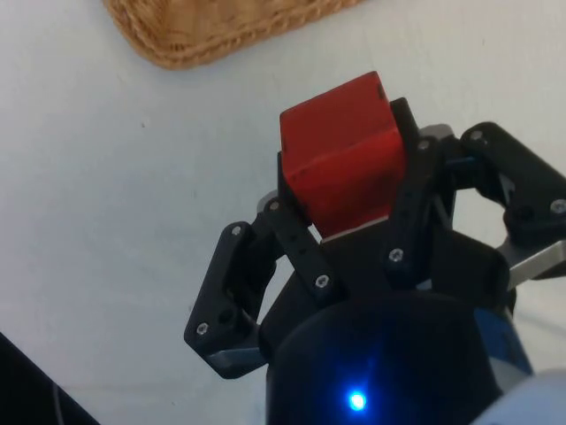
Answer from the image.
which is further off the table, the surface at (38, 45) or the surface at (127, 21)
The surface at (127, 21)
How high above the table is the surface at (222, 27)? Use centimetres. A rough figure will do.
5 cm
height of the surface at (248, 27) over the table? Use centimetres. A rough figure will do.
6 cm
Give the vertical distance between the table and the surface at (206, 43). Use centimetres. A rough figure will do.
7 cm
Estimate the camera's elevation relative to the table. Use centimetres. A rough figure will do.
43 cm
